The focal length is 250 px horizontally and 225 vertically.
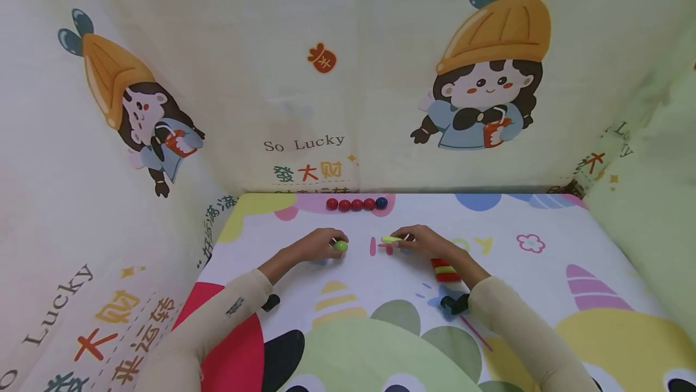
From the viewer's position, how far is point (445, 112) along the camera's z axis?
591 millimetres

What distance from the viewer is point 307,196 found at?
787mm

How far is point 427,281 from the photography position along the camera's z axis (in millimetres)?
565

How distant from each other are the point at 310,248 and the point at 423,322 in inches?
11.07

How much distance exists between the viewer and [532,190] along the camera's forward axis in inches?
29.86

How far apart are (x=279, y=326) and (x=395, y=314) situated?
240 mm

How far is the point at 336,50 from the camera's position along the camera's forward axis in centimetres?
50.8

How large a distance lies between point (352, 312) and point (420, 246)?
21.2 centimetres

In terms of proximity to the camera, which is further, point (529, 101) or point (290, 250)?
point (529, 101)

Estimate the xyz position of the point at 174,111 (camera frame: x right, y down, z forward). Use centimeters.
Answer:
(-43.0, -23.1, 62.1)

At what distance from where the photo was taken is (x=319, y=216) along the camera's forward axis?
0.713 meters

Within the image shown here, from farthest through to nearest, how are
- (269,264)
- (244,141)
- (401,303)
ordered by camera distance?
(244,141) > (401,303) > (269,264)

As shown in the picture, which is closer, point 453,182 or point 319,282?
point 319,282

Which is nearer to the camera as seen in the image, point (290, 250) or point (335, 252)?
point (290, 250)

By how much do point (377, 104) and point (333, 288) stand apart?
0.490 m

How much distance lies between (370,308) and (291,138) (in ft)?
1.585

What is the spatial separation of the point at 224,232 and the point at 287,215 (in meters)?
0.180

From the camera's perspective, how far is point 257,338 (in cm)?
48.8

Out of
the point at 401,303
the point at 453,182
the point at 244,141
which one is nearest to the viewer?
the point at 401,303

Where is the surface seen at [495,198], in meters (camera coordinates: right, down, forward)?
(0.415, 0.010, 0.714)

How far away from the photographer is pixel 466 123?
1.988ft

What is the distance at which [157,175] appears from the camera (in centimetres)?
56.5

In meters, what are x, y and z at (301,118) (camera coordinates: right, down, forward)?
(-0.117, -0.209, 0.611)
